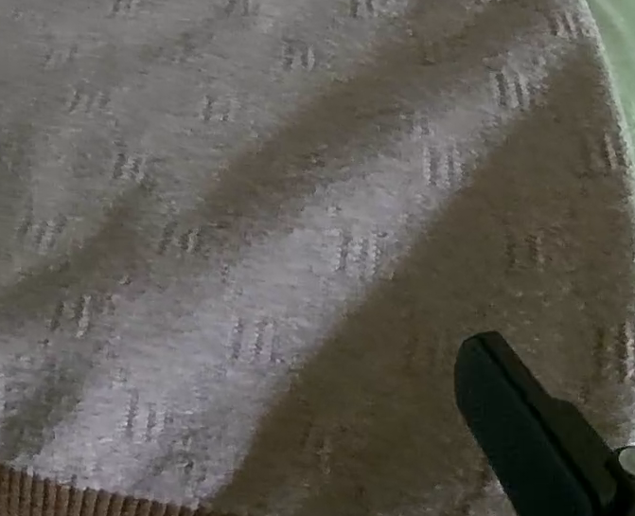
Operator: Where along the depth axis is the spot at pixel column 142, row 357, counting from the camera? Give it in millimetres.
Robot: around 199mm
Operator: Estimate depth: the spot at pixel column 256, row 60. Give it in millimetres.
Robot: around 266mm
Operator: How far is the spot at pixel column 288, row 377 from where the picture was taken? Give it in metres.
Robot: around 0.201m
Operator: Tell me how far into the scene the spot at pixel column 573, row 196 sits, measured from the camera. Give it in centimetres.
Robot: around 20.1cm
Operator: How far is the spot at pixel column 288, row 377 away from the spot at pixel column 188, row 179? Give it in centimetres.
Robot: around 9.1cm
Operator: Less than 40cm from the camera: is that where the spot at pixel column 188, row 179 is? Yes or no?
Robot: yes
